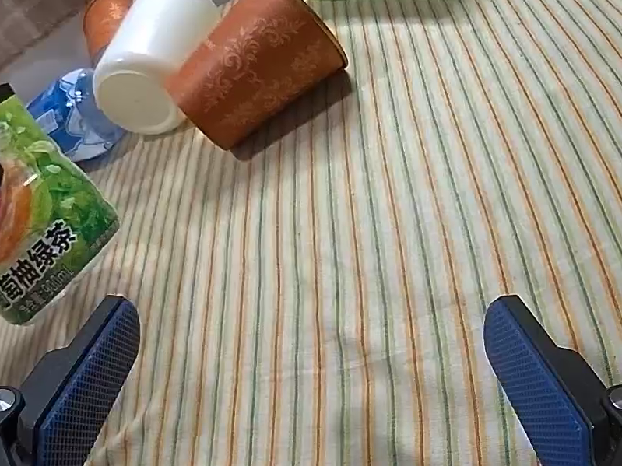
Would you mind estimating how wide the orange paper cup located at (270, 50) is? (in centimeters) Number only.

5.8

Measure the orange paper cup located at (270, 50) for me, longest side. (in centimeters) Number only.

8.5

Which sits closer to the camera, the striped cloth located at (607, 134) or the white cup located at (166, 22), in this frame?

striped cloth

